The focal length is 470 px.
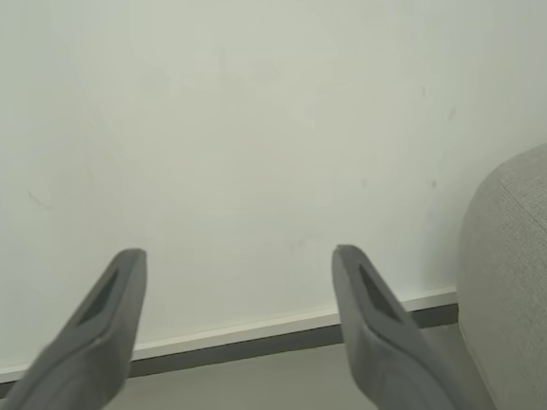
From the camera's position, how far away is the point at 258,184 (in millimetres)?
634

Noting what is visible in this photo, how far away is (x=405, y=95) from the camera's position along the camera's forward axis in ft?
1.91

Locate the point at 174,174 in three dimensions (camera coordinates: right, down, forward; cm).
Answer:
(-13.3, -4.2, 62.8)

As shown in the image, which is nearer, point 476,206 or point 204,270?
point 476,206

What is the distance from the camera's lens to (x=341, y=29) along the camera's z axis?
0.55 meters

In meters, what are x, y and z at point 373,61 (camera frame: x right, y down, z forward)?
(0.118, -0.169, 0.567)

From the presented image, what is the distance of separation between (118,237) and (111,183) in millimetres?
85

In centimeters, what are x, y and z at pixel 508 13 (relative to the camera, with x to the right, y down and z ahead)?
(26.4, -21.4, 54.4)

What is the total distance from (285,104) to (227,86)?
7.4 cm

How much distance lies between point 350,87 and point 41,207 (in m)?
0.45

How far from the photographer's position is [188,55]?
56.7 centimetres

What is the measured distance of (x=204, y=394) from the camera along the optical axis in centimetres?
71.8

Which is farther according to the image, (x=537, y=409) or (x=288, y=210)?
(x=288, y=210)

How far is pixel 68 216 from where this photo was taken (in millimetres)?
657

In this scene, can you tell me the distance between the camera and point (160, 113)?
0.60 m

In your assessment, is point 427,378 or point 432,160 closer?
point 427,378

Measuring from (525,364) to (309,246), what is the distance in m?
0.34

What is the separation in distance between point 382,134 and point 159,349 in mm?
488

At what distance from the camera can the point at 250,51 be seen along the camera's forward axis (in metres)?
0.56

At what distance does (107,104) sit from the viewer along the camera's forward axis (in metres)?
0.59

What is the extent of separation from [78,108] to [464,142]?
0.49 m

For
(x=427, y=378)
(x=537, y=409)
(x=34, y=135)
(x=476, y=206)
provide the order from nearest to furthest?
(x=427, y=378) → (x=537, y=409) → (x=476, y=206) → (x=34, y=135)

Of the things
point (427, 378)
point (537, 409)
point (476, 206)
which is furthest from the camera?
point (476, 206)
